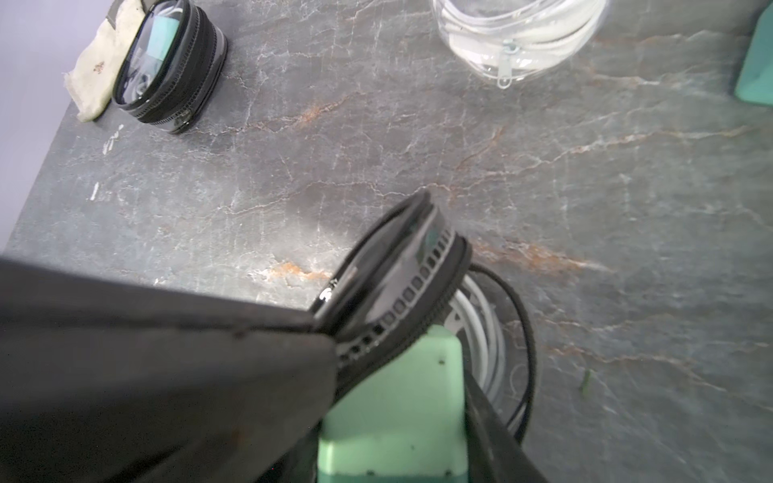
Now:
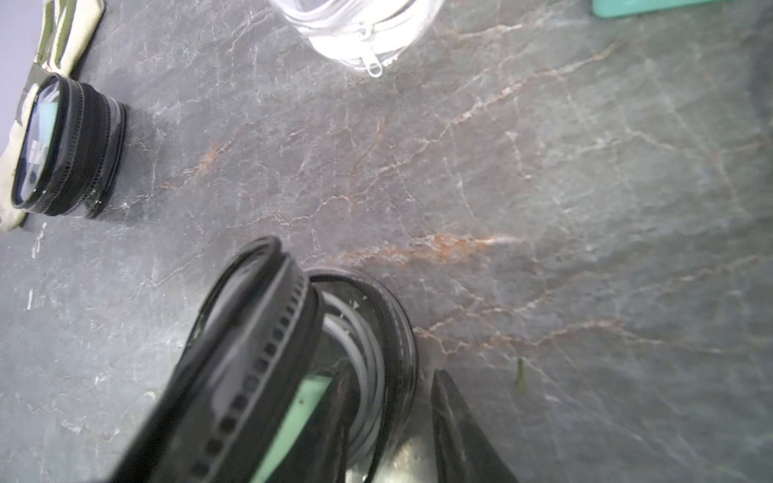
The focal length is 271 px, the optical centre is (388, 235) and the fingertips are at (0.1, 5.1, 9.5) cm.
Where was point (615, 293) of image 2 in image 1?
[691, 339]
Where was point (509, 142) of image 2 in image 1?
[621, 184]
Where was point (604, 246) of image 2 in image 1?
[691, 297]
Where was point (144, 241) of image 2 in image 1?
[228, 171]
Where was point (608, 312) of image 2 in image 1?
[680, 353]
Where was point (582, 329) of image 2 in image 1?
[652, 360]
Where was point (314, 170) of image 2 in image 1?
[419, 154]
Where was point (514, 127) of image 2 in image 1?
[629, 172]
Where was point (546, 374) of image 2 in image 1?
[609, 389]
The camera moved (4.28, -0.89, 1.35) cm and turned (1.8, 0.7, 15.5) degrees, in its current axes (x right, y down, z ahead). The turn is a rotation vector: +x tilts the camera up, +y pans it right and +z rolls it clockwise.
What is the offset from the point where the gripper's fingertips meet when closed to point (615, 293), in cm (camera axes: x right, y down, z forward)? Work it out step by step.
Same point in image 1: (691, 339)
Lens distortion: small
With the camera's turn undone = (691, 339) rotated by (-1.8, -0.7, -15.5) degrees = (704, 263)
Shift in x = 704 - 615 = 89 px
Pixels from centre = 704 - 388 = 316 px
Depth = (focal length * move right - pixels from centre * move ahead) / shift = (271 * 4.28 - 316 * 1.35) / 89 = (1159.88 - 426.6) / 89 = 733.28 / 89 = 8.2 cm
Right of the camera = (x - centre x) * depth / focal length = (615 - 388) * 8.2 / 271 = 6.9 cm
Down from the camera = (y - centre y) * depth / focal length = (293 - 235) * 8.2 / 271 = 1.8 cm
Offset = (right, down, depth) - fingertips = (6.9, 1.8, 8.2) - (0.1, 5.1, 9.5) = (6.8, -3.3, -1.3) cm
Between the fingers? no
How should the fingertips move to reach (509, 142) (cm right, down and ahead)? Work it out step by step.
Same point in image 1: (621, 184)
Lens distortion: small
With the camera's turn undone = (621, 184) rotated by (-1.8, -0.7, -15.5) degrees = (593, 134)
Shift in x = 593 - 509 = 84 px
Pixels from centre = 593 - 388 = 205 px
Depth = (focal length * move right - pixels from centre * move ahead) / shift = (271 * 4.28 - 205 * 1.35) / 84 = (1159.88 - 276.75) / 84 = 883.13 / 84 = 10.5 cm
Right of the camera ≈ 4.7 cm
Down from the camera ≈ -3.4 cm
Offset = (right, down, depth) - fingertips = (4.7, -3.4, 10.5) - (0.1, 5.1, 9.5) = (4.6, -8.5, 1.0) cm
Between the fingers? no
